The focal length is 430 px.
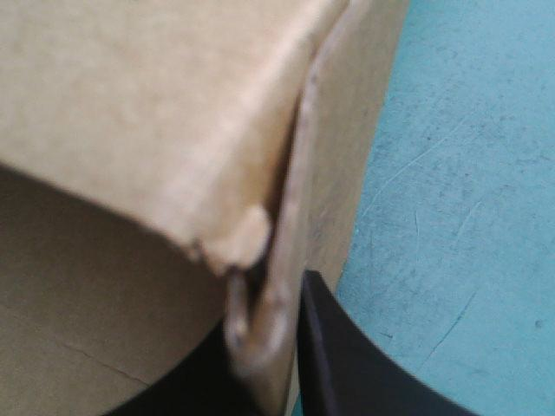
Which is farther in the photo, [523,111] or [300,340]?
[523,111]

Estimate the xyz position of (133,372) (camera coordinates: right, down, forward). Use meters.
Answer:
(-0.066, 0.085, 0.198)

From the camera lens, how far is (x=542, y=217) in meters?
0.24

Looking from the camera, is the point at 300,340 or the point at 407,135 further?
the point at 407,135

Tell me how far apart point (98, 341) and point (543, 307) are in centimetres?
21.9

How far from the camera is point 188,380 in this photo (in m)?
0.07

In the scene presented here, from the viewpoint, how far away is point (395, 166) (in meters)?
0.26

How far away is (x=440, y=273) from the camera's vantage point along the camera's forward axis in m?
0.23

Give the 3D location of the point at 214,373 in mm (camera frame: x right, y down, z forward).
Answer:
(-10, 31, 71)

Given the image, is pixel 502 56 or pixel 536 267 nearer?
pixel 536 267

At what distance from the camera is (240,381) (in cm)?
6.8

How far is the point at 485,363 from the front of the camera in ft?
0.69

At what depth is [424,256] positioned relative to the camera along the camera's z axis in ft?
0.77

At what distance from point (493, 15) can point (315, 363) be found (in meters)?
0.31

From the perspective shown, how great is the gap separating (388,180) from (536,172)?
0.09 m

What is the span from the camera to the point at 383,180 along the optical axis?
256mm

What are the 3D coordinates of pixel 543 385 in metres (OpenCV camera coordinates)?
(0.126, 0.094, 0.204)

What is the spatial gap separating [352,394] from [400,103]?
0.24m

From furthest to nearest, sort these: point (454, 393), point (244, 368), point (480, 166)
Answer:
point (480, 166) > point (454, 393) > point (244, 368)

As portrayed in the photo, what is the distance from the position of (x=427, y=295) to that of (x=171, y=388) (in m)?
0.19

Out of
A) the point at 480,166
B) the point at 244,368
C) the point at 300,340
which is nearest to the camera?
the point at 244,368

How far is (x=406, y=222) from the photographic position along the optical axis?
244 mm

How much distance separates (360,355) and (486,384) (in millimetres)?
167
